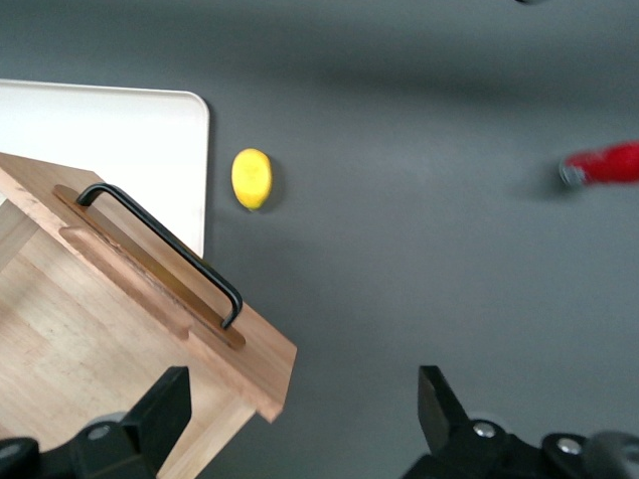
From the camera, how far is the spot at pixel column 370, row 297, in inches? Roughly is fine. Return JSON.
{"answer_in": 23}

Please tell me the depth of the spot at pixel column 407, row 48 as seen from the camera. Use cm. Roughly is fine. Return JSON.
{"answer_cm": 56}

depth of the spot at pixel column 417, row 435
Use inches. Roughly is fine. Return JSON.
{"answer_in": 24}

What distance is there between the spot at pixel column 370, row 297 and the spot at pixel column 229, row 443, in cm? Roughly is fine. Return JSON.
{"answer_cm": 33}

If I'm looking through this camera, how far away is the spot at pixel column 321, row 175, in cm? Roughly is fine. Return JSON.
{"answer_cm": 58}

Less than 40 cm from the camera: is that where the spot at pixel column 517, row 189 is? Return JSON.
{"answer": false}

